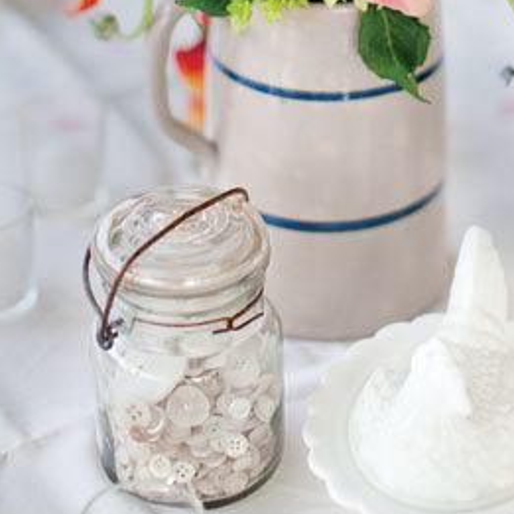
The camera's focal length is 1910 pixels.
How far does the camera sit from the pitcher handle at <160, 79>?
Answer: 110.6 centimetres.
I'd like to know the width of the glass jar at <186, 345>.
Answer: 9.3 centimetres.
Camera distance of the glass jar at <186, 345>?
Answer: 95.0 centimetres.
Next: overall length of the glass jar at <186, 345>.
Answer: 15.8 centimetres.
